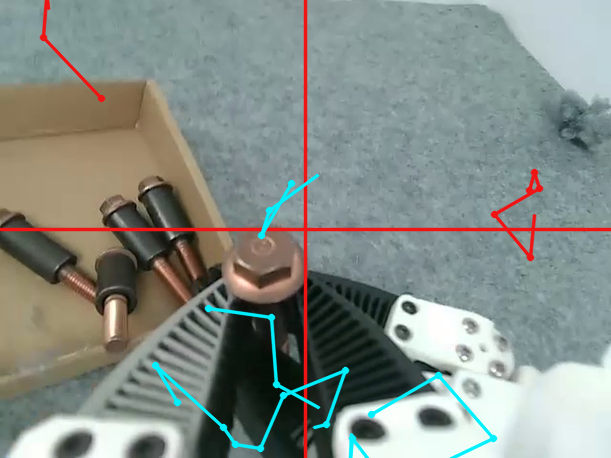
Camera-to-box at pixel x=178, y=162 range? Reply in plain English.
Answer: The camera is 24.4 centimetres from the box at pixel x=178, y=162.
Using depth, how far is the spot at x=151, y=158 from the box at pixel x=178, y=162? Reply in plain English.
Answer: My estimate is 3.6 centimetres.
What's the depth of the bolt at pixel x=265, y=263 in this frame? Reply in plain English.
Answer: 9.8 centimetres from the camera.
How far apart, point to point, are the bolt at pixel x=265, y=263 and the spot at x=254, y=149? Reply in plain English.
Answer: Roughly 22.7 centimetres in a straight line.
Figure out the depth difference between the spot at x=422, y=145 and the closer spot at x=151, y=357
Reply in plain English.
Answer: It's 29.4 centimetres deeper.
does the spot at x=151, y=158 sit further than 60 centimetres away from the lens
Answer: no
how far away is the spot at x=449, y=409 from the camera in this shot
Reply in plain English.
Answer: That's 7.3 centimetres.
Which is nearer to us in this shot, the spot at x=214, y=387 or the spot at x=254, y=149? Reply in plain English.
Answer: That's the spot at x=214, y=387.
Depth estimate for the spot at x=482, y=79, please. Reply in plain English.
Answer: Depth: 48.8 centimetres.
